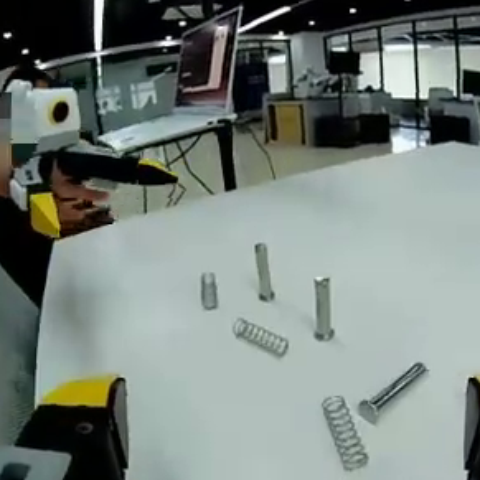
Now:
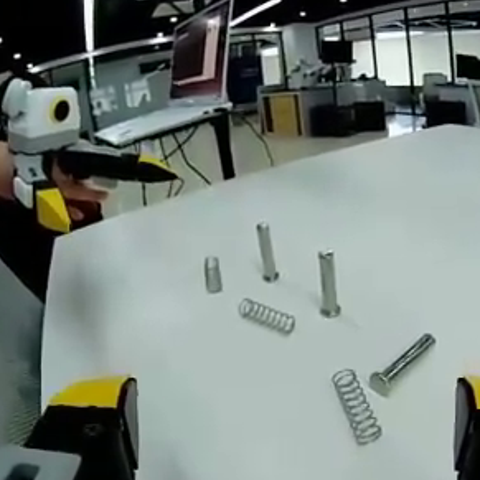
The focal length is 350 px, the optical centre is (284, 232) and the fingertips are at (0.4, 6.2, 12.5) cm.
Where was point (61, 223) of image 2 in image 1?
[52, 228]
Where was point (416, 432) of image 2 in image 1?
[404, 459]
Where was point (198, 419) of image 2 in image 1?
[191, 435]
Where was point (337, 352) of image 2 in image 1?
[328, 376]
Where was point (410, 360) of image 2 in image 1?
[400, 389]
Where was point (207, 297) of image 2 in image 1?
[202, 313]
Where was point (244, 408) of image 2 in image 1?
[236, 428]
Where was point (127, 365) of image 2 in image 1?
[119, 371]
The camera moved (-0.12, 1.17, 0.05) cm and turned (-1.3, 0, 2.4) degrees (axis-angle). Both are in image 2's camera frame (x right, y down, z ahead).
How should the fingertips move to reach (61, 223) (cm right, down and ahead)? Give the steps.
Same point in image 1: (52, 228)
Lens distortion: too large to triangulate
Depth ~ 24.1 cm
Right of the camera ~ -17.9 cm
Down from the camera ~ -0.7 cm
From the fingertips = (right, down, depth) - fingertips = (-17.9, -0.7, 24.1) - (0.4, 6.2, 12.5) = (-18.3, -6.9, 11.6) cm
Between the fingers? no
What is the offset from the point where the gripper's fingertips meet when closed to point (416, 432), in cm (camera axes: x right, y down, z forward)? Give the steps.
Same point in image 1: (404, 459)
Lens distortion: too large to triangulate
Depth ~ 16.9 cm
Right of the camera ~ 7.7 cm
Down from the camera ~ 11.7 cm
From the fingertips = (right, down, depth) - fingertips = (7.7, 11.7, 16.9) - (0.4, 6.2, 12.5) = (7.3, 5.5, 4.4) cm
Between the fingers? no
